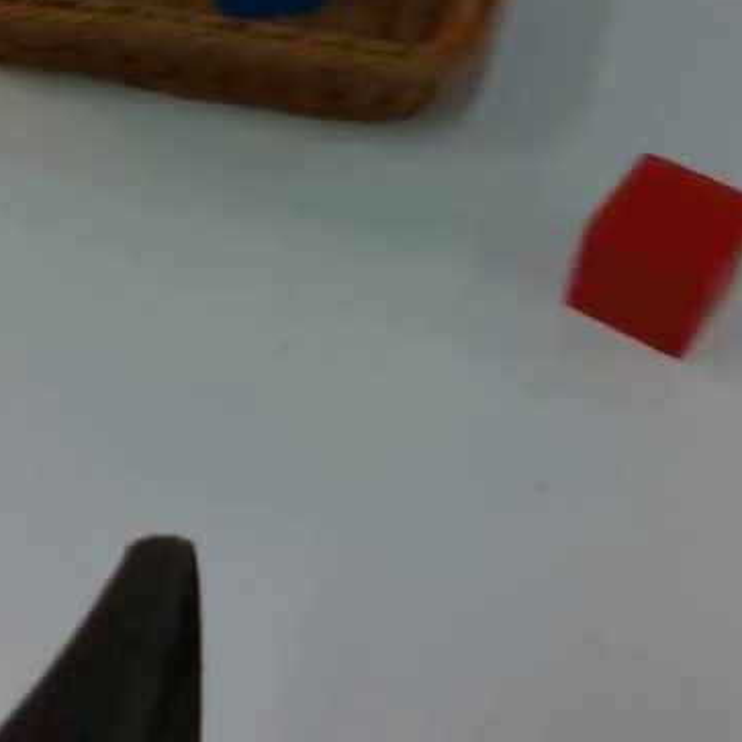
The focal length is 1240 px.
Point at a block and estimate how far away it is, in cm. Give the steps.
Position in the image: (667, 240)
Edges: (620, 331), (698, 173)
Span in pixels = √((698 - 620)² + (331 - 173)²) = 176 px
True span ≈ 6.5 cm
Depth = focal length · true span / span in pixels = 1240 · 6.5 / 176 = 45.8 cm
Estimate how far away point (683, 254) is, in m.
0.44
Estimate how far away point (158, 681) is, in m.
0.09
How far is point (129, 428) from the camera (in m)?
0.46
